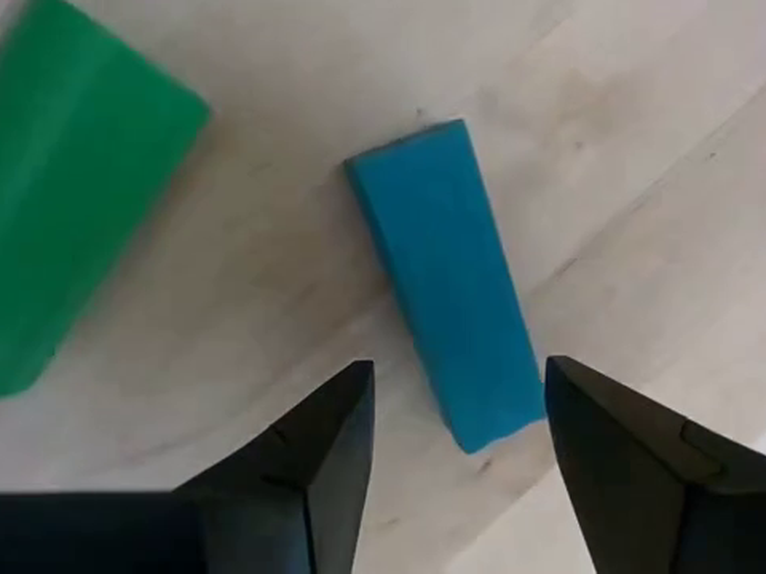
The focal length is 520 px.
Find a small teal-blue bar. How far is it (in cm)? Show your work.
Location: (447, 276)
Edges: (401, 139), (516, 431)
Size in the image = √((516 - 401)² + (431 - 139)²) = 314 px
Physical size ≈ 7.2 cm
Depth = focal length · physical size / size in the image = 520 · 7.2 / 314 = 11.9 cm
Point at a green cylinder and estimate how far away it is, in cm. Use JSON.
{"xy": [26, 225], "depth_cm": 7.9}
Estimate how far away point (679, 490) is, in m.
0.061
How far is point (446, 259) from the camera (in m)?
0.111
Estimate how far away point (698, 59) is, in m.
0.130
